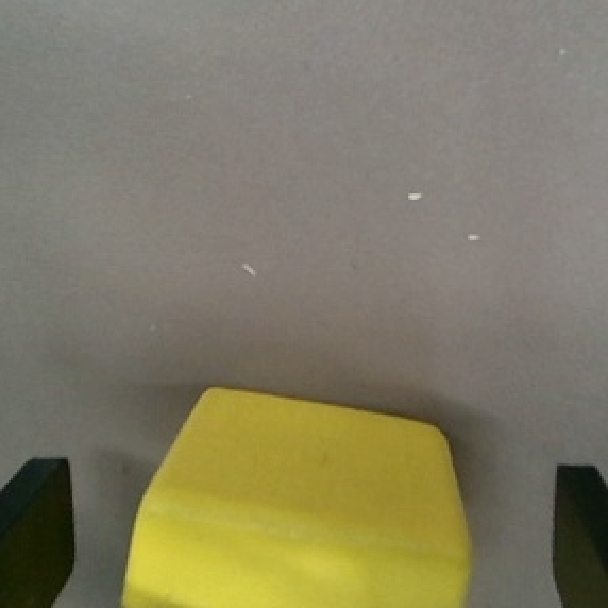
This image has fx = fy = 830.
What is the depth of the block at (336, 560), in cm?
11.5
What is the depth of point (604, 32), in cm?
15.9
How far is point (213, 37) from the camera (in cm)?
15.8
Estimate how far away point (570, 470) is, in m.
0.141
